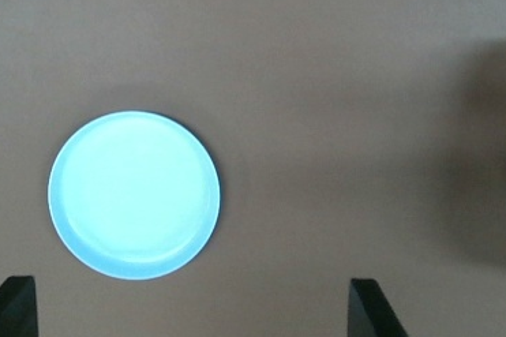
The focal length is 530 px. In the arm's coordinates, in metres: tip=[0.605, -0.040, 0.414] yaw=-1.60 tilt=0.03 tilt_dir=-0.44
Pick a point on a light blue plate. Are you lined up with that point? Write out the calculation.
Light blue plate: at (134, 187)
Where the gripper would land: (211, 142)
Gap right in the picture ≈ -0.088 m
Gap up in the picture ≈ -0.049 m
Picture right, in the arm's axes = (cos(yaw), sin(yaw)) = (cos(-1.60), sin(-1.60)) = (-0.029, -1.000)
Picture up, in the arm's axes = (-sin(yaw), cos(yaw)) = (1.000, -0.029)
Move = gap right * picture right + gap up * picture up = -0.088 * (-0.029, -1.000) + (-0.049) * (1.000, -0.029) = (-0.046, 0.089) m
New position = tip + move = (0.605, -0.040) + (-0.046, 0.089) = (0.559, 0.049) m
Length of the move = sqrt((-0.046)^2 + 0.089^2) = 0.100 m
Lined up (within 0.02 m)? 0.100 >= 0.02, so no
